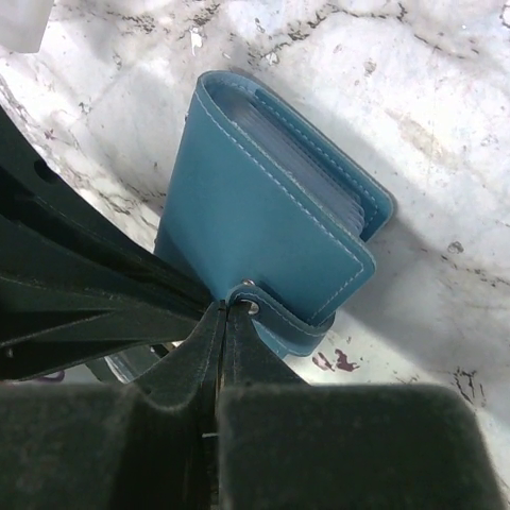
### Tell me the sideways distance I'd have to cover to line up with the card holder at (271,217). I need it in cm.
right: 1.3 centimeters

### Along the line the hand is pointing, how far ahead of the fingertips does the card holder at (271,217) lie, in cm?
0.8 centimeters

